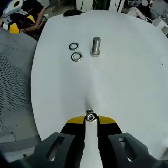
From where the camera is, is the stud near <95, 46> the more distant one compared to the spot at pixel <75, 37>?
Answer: no
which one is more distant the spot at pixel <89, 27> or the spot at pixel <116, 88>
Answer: the spot at pixel <89, 27>
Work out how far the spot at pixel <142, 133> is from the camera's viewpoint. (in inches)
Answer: 6.0 inches
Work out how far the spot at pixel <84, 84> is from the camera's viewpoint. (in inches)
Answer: 7.9 inches
